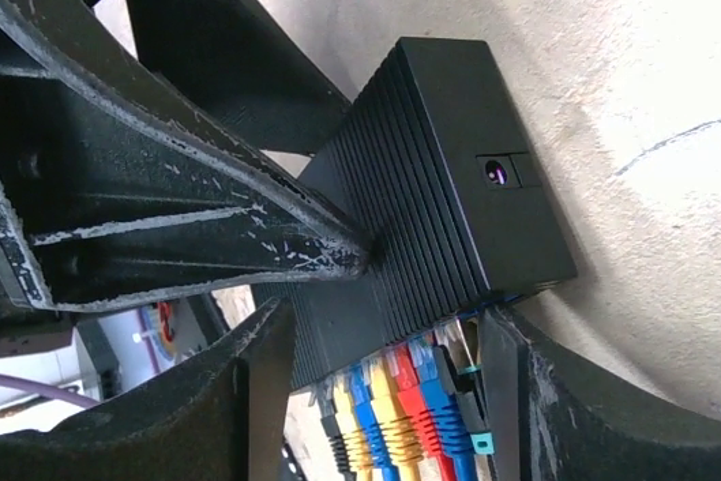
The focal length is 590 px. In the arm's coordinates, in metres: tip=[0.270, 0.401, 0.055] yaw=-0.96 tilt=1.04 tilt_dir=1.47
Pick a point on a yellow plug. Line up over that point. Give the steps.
Yellow plug: at (404, 444)
Where the gripper would land: (418, 340)
Error right in the image: about -0.015 m
Error up in the image: about -0.040 m
Image right, in the arm's axes = (cos(yaw), sin(yaw)) = (cos(-0.96), sin(-0.96)) = (0.574, -0.819)
Image up, in the arm's axes = (-sin(yaw), cos(yaw)) = (0.819, 0.574)
Move = error right * image right + error up * image up = -0.015 * (0.574, -0.819) + (-0.040) * (0.819, 0.574) = (-0.041, -0.011) m
Goal = tip + move = (0.270, 0.401) + (-0.041, -0.011) = (0.229, 0.390) m
Distance to move = sqrt((-0.041)^2 + (-0.011)^2) = 0.042 m
Already lined up (within 0.02 m)? 0.042 >= 0.02, so no
